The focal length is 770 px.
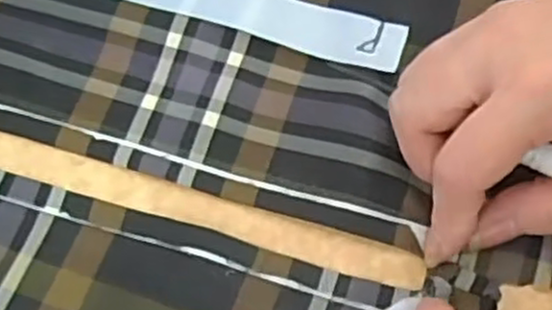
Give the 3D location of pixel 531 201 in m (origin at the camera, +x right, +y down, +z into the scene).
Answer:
(0.089, 0.016, 0.266)

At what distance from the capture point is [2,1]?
0.34 metres

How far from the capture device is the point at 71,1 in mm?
335

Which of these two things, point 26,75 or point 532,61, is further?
point 26,75

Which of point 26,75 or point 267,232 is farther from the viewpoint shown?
point 26,75

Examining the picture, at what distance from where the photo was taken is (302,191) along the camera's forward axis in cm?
29.5

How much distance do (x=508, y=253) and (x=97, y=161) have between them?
6.37 inches

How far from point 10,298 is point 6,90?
0.287 feet

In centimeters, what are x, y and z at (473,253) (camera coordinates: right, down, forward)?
(7.2, 3.6, 27.8)

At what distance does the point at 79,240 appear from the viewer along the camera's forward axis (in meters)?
0.30

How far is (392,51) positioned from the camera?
313 mm

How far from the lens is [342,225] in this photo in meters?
0.29

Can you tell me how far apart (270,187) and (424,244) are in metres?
0.06

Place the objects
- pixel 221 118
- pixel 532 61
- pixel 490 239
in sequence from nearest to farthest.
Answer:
pixel 532 61
pixel 490 239
pixel 221 118

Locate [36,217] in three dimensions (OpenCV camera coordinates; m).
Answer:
(-0.092, 0.024, 0.302)

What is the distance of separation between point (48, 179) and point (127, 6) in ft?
0.27

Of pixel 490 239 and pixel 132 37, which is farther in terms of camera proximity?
pixel 132 37

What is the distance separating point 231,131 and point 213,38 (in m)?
0.04

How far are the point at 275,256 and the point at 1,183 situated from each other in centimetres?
11.3

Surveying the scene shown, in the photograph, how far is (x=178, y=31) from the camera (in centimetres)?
32.4

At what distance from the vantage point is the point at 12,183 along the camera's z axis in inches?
12.11

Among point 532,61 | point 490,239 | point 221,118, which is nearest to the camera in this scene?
point 532,61

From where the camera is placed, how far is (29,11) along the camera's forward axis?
1.107 feet
